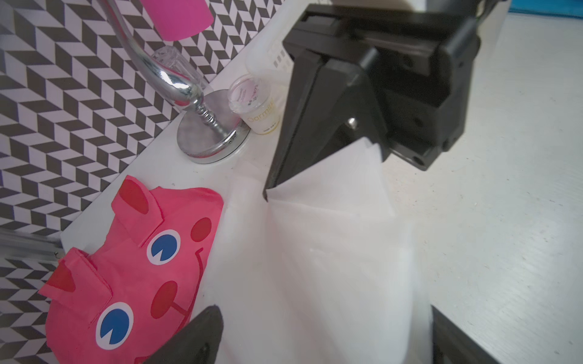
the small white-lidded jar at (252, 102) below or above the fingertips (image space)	above
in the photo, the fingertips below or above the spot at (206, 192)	below
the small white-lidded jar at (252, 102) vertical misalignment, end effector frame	5.6 cm up
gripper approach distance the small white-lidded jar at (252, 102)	26.3 cm
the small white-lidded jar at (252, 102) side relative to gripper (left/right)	left
